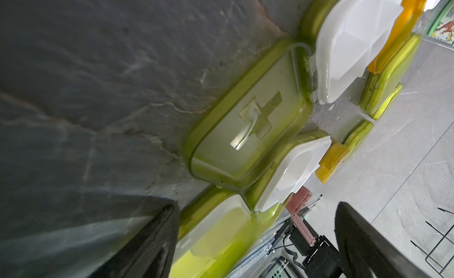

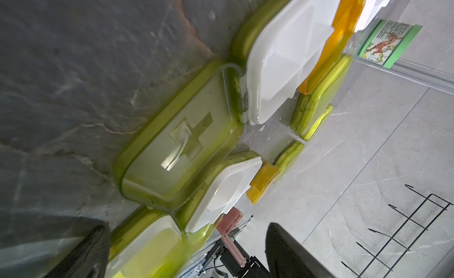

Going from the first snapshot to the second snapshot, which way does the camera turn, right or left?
right

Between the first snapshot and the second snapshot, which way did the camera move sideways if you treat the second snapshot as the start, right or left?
left

